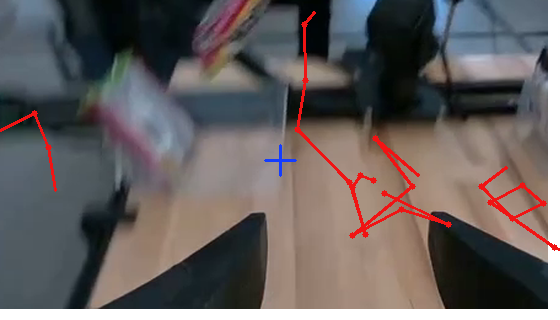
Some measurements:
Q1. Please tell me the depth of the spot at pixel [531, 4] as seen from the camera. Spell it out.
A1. two thousand nine hundred forty-six millimetres

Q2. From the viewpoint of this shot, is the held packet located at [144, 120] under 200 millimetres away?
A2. no

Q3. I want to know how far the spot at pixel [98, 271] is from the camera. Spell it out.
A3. four hundred fourteen millimetres

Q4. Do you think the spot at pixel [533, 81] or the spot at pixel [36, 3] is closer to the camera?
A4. the spot at pixel [533, 81]

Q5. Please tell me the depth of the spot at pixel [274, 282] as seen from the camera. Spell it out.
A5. three hundred eighty-nine millimetres

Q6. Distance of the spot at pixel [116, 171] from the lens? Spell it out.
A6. five hundred fifteen millimetres

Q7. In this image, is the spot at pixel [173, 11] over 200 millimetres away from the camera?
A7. yes

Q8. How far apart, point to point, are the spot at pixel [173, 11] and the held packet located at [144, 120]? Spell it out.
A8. one hundred thirty-two millimetres

